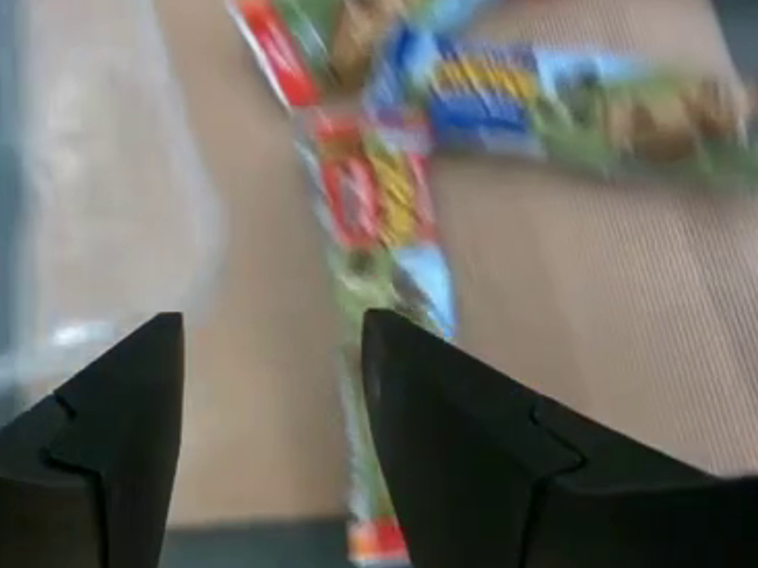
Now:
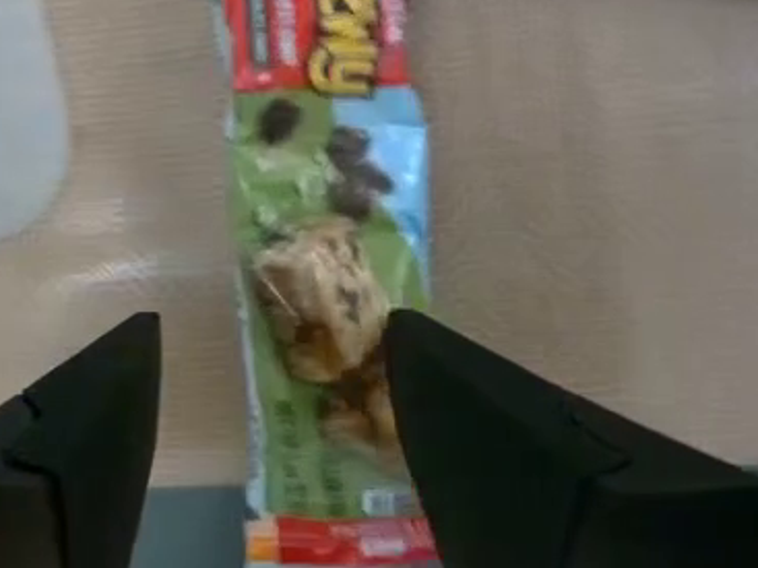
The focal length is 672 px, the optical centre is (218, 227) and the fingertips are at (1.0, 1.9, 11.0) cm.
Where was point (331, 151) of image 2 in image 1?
[394, 282]
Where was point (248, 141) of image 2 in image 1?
[343, 271]
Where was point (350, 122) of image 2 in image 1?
[403, 262]
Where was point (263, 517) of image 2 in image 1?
[366, 521]
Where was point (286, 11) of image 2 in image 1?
[363, 200]
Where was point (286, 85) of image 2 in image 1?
[364, 241]
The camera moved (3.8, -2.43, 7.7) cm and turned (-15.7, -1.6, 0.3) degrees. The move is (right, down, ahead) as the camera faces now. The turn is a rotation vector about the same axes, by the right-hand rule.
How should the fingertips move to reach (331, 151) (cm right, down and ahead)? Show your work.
Same point in image 1: (394, 282)
Lens distortion: small
Corrected for the turn = (394, 282) rotated by (15.7, 1.6, -0.3) degrees = (417, 95)
Disparity in x = 417 - 331 = 86 px
Pixels from centre = 417 - 218 = 199 px
Depth = (focal length * move right - pixels from centre * move ahead) / disparity = (672 * 3.8 - 199 * 7.7) / 86 = (2553.6 - 1532.3) / 86 = 1021.3 / 86 = 11.9 cm
Right of the camera = (x - centre x) * depth / focal length = (331 - 218) * 11.9 / 672 = 2.0 cm
Down from the camera = (y - centre y) * depth / focal length = (151 - 227) * 11.9 / 672 = -1.3 cm
Offset = (right, down, depth) - fingertips = (2.0, -1.3, 11.9) - (1.0, 1.9, 11.0) = (1.0, -3.2, 0.9) cm
Between the fingers? no
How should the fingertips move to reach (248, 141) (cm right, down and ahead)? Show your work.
Same point in image 1: (343, 271)
Lens distortion: small
Corrected for the turn = (343, 271) rotated by (15.7, 1.6, -0.3) degrees = (365, 84)
Disparity in x = 365 - 248 = 117 px
Pixels from centre = 365 - 218 = 147 px
Depth = (focal length * move right - pixels from centre * move ahead) / disparity = (672 * 3.8 - 147 * 7.7) / 117 = (2553.6 - 1131.9) / 117 = 1421.7 / 117 = 12.2 cm
Right of the camera = (x - centre x) * depth / focal length = (248 - 218) * 12.2 / 672 = 0.5 cm
Down from the camera = (y - centre y) * depth / focal length = (141 - 227) * 12.2 / 672 = -1.6 cm
Offset = (right, down, depth) - fingertips = (0.5, -1.6, 12.2) - (1.0, 1.9, 11.0) = (-0.5, -3.5, 1.2) cm
Between the fingers? no
